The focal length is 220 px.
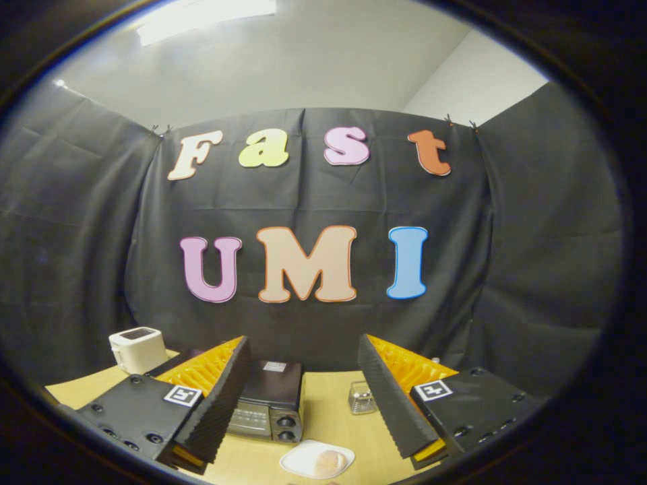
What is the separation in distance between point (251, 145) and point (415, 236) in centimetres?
80.5

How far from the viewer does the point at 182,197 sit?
2.697 feet

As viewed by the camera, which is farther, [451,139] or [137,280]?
[451,139]

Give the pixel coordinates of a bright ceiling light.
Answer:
(207, 17)

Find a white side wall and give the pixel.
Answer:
(476, 81)

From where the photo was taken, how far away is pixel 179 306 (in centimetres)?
75.7

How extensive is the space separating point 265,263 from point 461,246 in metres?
0.757

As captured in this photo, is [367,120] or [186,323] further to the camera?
[367,120]

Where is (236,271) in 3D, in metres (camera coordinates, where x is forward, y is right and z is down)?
(0.767, -0.320, 0.120)

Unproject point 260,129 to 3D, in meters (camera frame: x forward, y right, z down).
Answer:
(0.869, -0.279, -0.606)

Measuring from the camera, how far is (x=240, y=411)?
25.8 cm

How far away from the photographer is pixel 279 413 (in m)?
0.272

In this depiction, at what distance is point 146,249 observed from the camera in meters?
0.782

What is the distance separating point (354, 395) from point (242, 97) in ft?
5.369

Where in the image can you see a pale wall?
[288, 74]

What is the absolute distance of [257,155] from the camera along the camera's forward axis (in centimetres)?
84.4

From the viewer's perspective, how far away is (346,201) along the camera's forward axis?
793 mm

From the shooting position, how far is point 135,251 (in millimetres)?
770

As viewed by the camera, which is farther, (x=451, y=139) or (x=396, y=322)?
(x=451, y=139)

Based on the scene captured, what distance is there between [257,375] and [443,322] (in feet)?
2.351
